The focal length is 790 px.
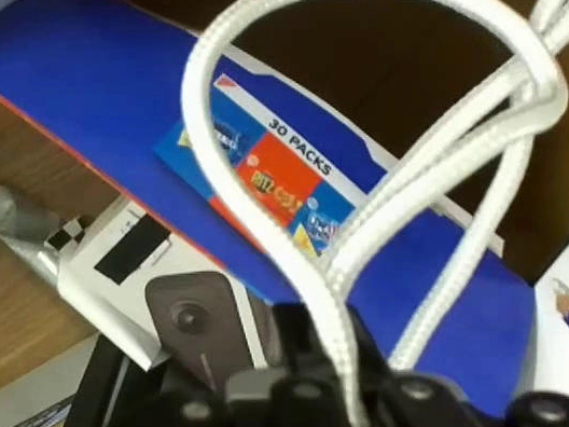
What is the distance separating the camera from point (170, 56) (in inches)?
11.74

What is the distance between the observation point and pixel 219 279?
0.46m

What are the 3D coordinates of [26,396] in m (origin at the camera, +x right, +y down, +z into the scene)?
(-0.179, 0.127, 0.525)

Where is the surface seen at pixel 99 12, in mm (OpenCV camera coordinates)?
(-70, -76, 294)

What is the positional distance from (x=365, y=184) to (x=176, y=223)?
0.288 feet

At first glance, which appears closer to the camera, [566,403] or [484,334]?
[566,403]

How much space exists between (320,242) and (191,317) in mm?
196

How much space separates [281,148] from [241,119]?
0.02 meters

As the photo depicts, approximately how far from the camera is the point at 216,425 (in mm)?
119

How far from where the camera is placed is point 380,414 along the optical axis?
13.7cm

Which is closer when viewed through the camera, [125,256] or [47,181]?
[125,256]

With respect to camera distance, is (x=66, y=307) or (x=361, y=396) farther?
(x=66, y=307)

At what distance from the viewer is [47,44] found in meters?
0.27

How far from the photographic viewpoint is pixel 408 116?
1.577 ft

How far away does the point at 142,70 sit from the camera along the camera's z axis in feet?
0.94

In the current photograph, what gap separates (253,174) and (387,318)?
7.1 cm

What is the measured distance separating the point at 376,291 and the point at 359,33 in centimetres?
21.4

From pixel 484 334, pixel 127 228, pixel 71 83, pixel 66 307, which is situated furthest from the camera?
pixel 66 307

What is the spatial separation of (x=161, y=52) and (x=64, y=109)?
5.5cm

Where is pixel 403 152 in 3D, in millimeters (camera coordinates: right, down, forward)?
(69, -36, 488)

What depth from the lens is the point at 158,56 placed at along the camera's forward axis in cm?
29.5

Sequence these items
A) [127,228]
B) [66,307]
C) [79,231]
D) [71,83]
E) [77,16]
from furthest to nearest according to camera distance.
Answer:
[66,307] → [79,231] → [127,228] → [77,16] → [71,83]

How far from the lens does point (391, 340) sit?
0.942 ft
